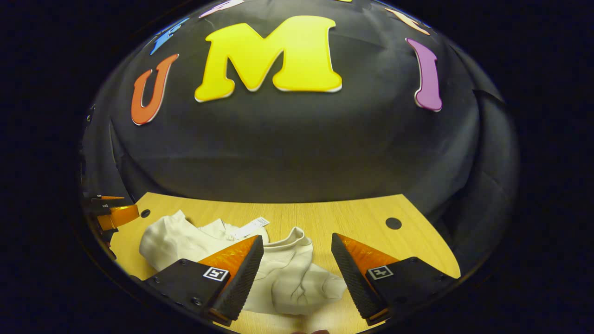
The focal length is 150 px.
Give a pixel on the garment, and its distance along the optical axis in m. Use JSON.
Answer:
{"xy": [287, 278], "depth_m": 0.197}

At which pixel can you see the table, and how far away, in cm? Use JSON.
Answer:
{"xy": [352, 223], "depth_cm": 35.9}

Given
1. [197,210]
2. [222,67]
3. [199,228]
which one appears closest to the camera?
[222,67]

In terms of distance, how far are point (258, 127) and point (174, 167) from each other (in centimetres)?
31.9

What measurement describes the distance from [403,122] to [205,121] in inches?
20.24

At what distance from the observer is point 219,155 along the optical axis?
1.130ft

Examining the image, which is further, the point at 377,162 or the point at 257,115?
the point at 377,162

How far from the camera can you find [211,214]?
373mm

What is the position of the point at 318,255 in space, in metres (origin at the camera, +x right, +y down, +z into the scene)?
(0.043, 0.206, 0.270)

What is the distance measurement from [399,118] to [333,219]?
14.06 inches

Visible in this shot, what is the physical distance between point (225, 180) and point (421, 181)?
65.8cm

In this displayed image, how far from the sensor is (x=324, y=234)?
0.330m

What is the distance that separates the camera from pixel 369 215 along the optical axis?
381mm

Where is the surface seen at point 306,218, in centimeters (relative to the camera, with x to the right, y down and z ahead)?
(2.2, 14.6, 38.3)

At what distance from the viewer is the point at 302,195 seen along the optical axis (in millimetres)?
422

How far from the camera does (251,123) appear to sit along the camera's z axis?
0.309m

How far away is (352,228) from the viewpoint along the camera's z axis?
13.42 inches

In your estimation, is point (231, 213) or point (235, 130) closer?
point (235, 130)

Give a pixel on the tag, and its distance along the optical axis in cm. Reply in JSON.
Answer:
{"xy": [250, 228], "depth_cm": 33.2}

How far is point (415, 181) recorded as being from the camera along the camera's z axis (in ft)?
1.345
